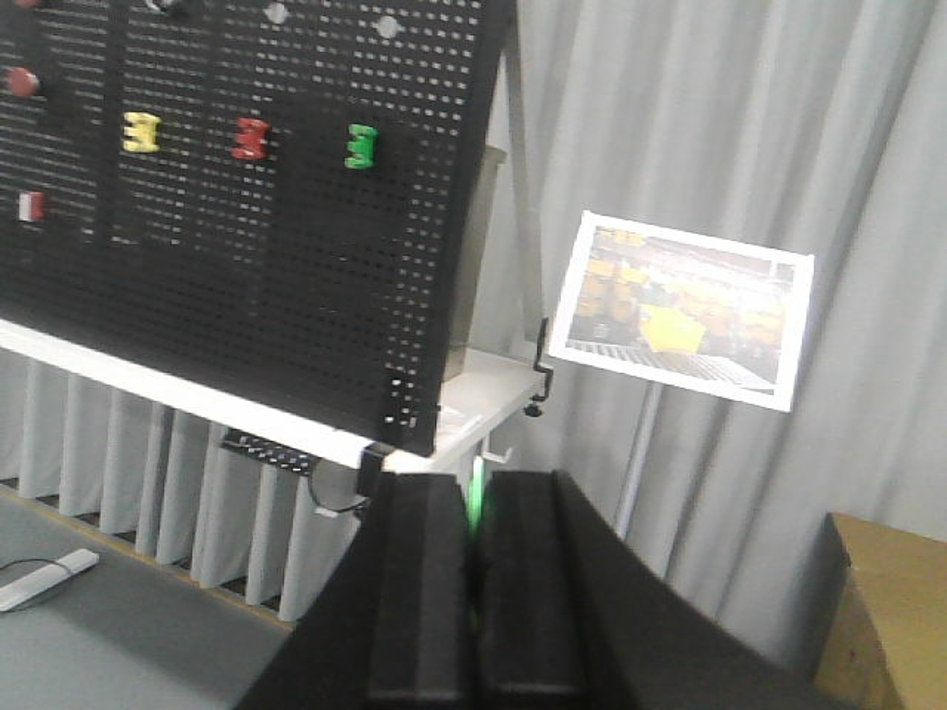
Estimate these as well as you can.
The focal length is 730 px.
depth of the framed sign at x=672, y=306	36.4 inches
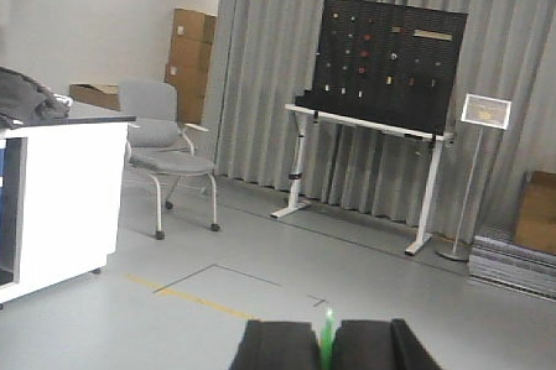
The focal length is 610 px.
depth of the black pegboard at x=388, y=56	156.3 inches
